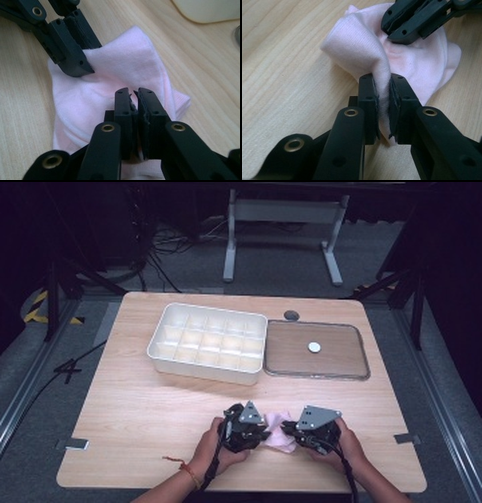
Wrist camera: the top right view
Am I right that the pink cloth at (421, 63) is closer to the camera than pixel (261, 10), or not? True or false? True.
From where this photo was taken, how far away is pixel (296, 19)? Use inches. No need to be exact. 6 in.
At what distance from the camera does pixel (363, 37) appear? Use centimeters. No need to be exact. 9 cm.
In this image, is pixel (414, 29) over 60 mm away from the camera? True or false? True.
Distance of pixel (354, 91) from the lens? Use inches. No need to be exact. 5 in.
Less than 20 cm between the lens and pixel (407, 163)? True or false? True.
